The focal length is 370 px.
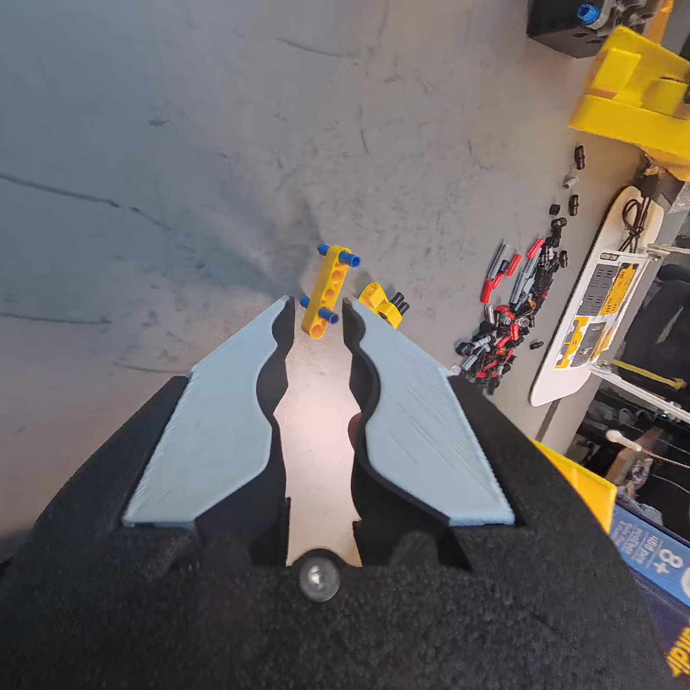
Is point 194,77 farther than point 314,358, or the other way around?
point 314,358

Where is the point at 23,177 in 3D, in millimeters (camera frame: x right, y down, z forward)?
(-84, -44, 91)

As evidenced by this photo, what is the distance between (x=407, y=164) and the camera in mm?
175

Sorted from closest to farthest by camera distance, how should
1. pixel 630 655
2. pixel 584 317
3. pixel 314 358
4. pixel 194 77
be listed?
pixel 630 655
pixel 194 77
pixel 314 358
pixel 584 317

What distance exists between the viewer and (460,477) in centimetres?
7.2

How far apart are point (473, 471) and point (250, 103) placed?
12.7 cm

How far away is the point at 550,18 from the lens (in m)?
0.180

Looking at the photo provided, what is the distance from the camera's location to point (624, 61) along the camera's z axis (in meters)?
0.110

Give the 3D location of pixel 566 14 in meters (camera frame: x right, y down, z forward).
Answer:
(0.101, -0.151, 0.175)

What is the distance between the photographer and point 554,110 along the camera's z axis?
23.2 centimetres

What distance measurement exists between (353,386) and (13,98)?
0.378ft

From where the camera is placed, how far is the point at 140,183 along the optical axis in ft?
0.357

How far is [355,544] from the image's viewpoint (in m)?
0.293

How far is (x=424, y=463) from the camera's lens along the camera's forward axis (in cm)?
7.4

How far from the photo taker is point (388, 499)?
70 millimetres

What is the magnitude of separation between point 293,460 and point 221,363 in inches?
4.92

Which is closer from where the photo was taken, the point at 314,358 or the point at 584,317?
the point at 314,358

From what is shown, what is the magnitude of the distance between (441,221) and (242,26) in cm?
13.1

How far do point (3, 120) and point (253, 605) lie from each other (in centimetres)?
12.0

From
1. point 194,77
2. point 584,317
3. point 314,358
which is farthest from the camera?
point 584,317

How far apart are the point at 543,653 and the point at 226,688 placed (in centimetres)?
3.7

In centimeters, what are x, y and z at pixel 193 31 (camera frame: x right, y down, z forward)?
(-4.4, -9.0, 10.3)

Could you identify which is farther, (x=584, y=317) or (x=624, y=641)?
(x=584, y=317)
